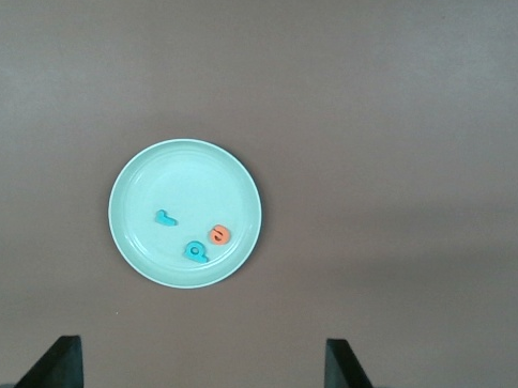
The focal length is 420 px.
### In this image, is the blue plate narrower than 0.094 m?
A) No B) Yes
A

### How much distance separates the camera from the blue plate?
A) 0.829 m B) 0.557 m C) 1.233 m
B

